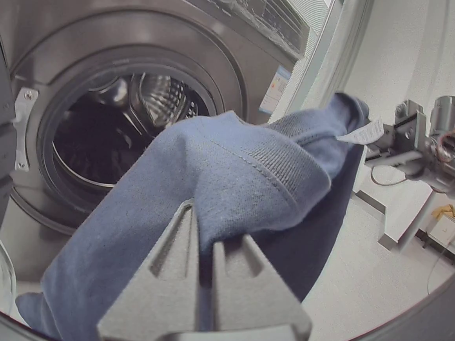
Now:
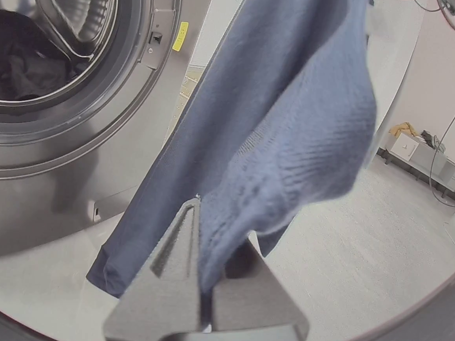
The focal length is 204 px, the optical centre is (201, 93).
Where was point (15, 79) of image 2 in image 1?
[113, 170]
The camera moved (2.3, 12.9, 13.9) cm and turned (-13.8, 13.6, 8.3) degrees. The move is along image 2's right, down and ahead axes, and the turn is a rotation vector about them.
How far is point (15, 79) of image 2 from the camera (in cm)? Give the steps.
Match in image 1: (113, 170)
Lens distortion: too large to triangulate
Depth by eye ≈ 25.4 cm
